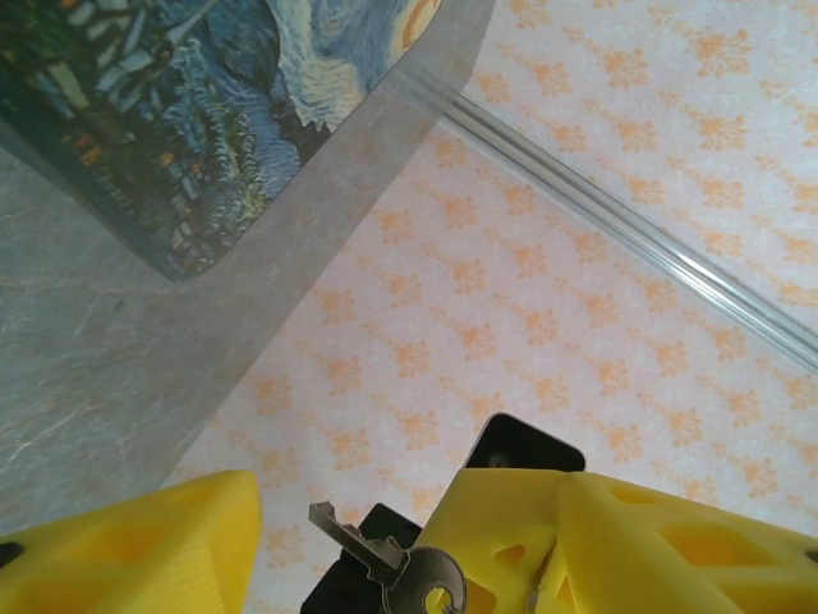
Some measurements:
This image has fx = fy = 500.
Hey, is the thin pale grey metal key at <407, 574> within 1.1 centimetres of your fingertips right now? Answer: No
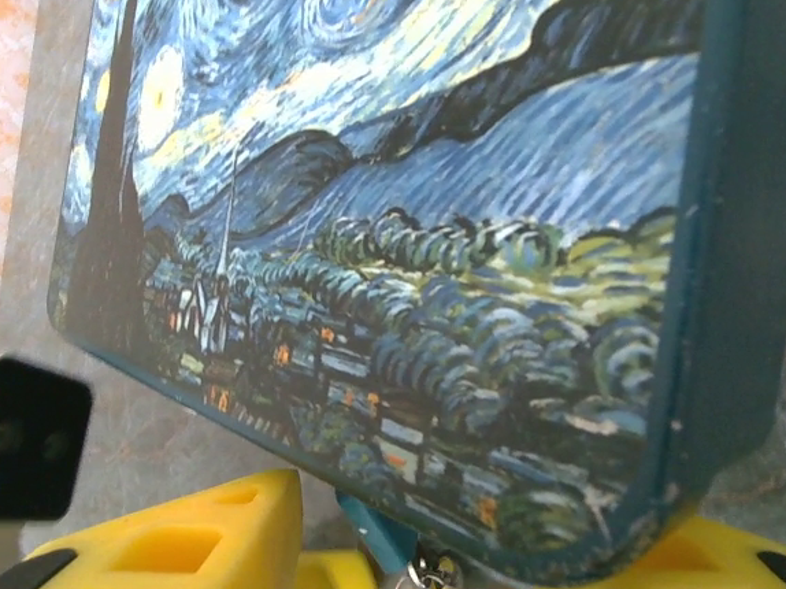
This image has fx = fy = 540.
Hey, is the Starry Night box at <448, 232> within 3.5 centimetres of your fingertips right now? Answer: No
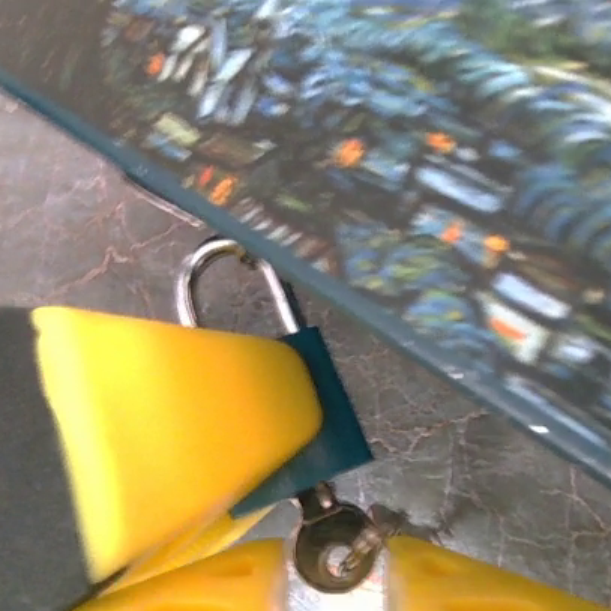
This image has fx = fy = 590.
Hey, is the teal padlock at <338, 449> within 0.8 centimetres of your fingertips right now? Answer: No
